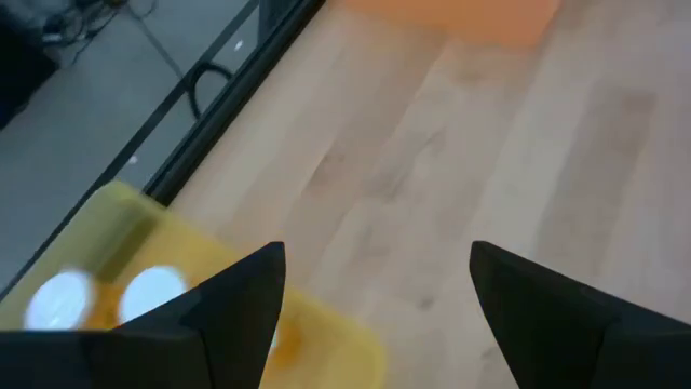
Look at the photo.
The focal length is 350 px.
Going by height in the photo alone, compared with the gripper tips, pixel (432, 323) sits lower.
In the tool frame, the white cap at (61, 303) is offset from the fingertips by 20.2 cm left, 8.9 cm down and 9.5 cm forward.
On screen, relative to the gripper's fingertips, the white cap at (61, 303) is lower.
